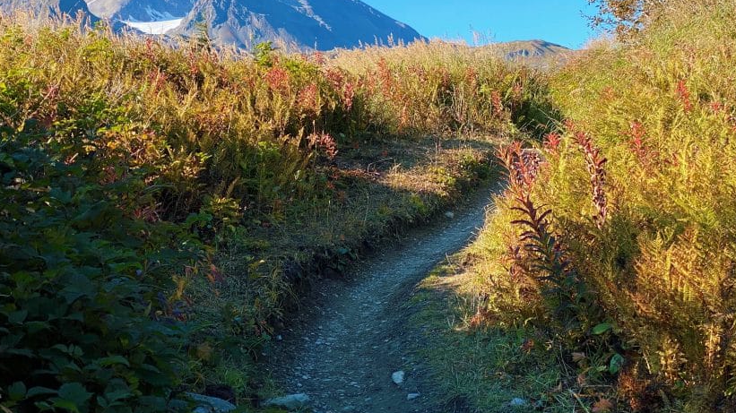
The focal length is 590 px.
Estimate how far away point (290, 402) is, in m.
4.01
